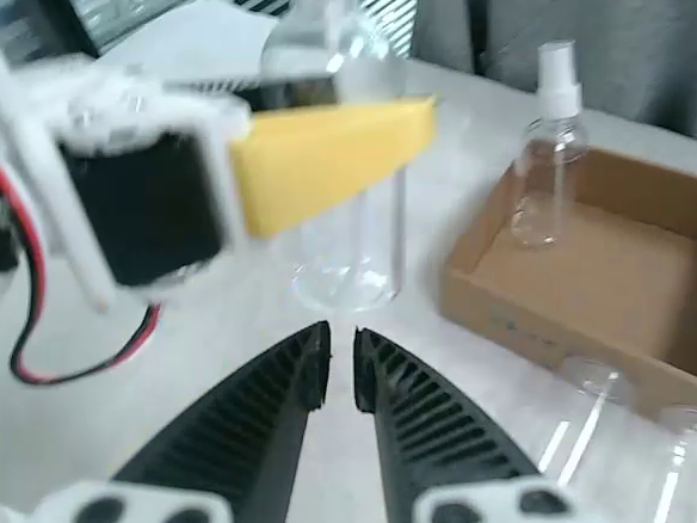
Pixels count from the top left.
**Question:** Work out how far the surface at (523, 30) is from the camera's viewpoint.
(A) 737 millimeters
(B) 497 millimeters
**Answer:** B

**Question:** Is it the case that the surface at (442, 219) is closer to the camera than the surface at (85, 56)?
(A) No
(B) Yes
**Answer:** B

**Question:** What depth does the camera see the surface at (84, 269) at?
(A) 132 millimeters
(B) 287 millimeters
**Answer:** A

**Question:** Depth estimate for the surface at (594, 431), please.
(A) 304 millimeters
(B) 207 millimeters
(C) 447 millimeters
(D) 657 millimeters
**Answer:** A

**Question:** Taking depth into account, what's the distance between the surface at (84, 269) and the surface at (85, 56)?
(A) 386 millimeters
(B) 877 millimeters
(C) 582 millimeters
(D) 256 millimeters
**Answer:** C

